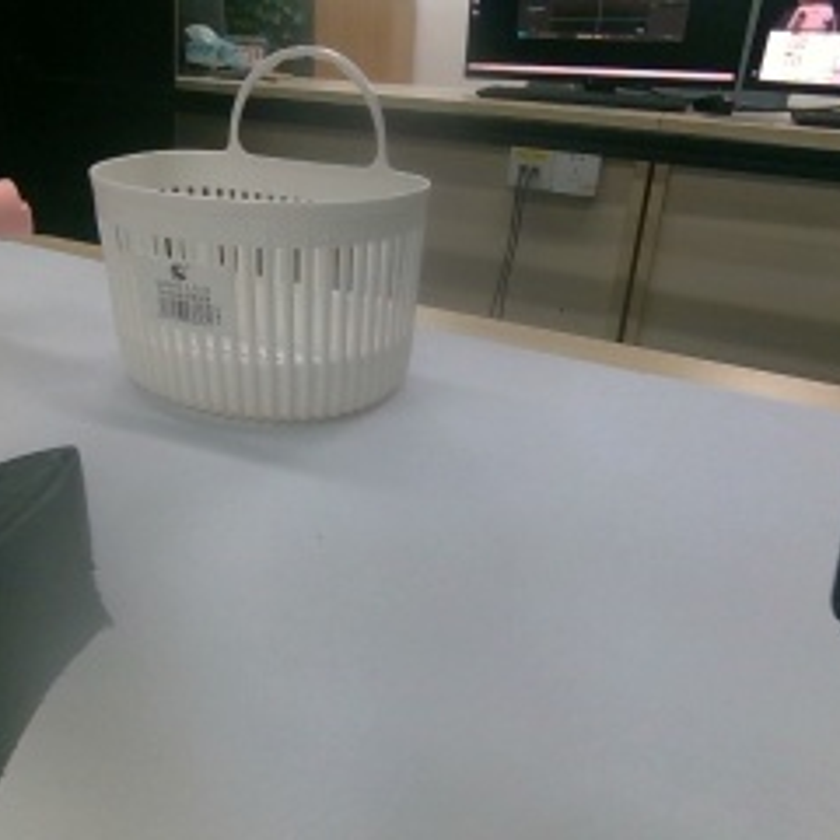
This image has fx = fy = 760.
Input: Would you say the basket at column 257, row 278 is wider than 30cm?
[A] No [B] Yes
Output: A
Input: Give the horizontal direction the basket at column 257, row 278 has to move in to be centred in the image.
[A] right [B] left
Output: A
